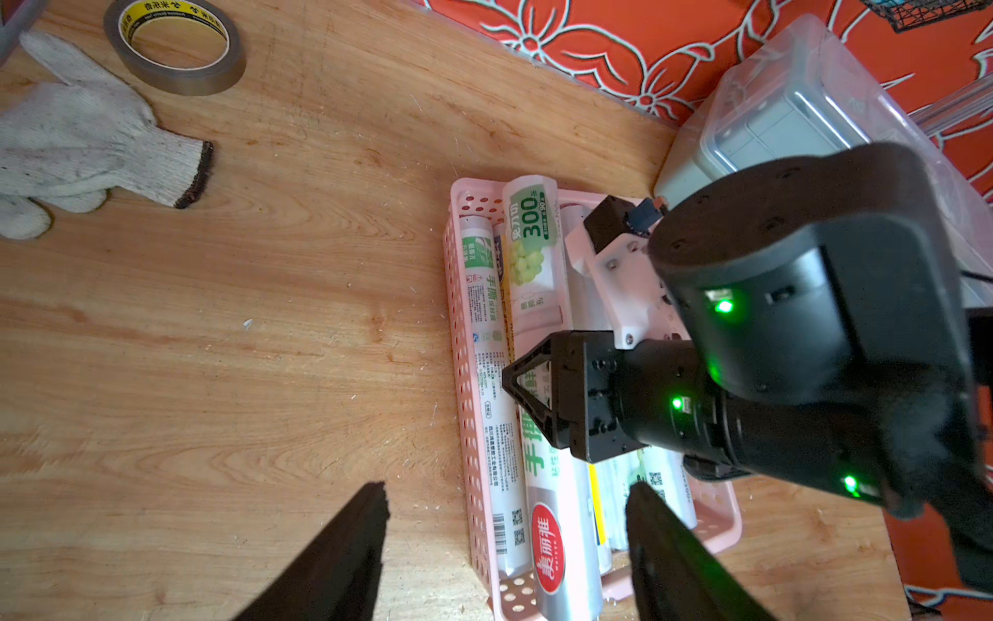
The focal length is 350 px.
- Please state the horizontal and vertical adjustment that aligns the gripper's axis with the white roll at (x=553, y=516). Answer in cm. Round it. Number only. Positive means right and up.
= (4, -14)
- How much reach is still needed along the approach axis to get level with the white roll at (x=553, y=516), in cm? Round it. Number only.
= 9
